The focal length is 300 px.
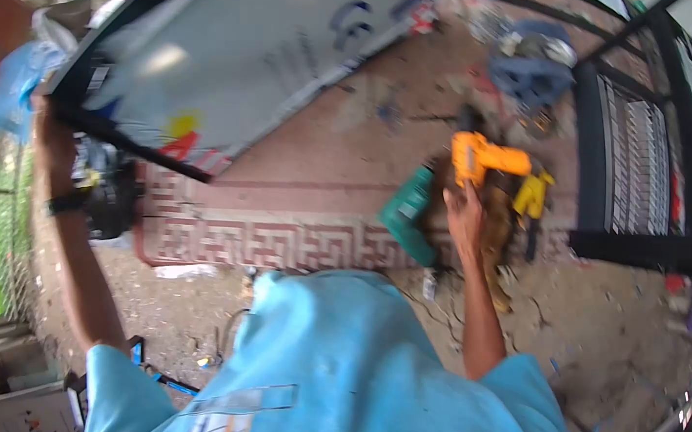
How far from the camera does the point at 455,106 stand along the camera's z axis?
630mm

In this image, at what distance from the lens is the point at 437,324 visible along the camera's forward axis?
136.2 centimetres

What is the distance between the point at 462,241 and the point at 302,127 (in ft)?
1.35

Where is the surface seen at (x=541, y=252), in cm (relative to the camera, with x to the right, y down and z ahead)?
(48.7, 9.6, 62.7)

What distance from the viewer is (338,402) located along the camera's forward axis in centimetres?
18.9

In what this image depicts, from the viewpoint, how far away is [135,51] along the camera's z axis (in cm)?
24.5

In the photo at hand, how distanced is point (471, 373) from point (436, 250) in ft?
0.95

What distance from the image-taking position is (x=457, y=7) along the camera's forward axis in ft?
2.07

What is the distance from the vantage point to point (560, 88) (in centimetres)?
54.5

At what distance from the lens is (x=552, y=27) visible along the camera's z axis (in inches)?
21.28

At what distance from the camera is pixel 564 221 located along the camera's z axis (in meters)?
0.63

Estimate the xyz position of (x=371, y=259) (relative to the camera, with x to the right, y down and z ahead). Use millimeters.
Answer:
(54, 92, 633)

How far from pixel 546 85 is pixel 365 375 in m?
0.71

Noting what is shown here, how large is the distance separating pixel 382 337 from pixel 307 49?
0.48 metres

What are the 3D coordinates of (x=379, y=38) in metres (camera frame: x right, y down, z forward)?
(0.078, -0.381, 0.560)

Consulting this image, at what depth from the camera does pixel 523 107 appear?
2.086ft

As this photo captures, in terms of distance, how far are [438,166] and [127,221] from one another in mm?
756

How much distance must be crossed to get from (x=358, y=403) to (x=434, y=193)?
48.2cm
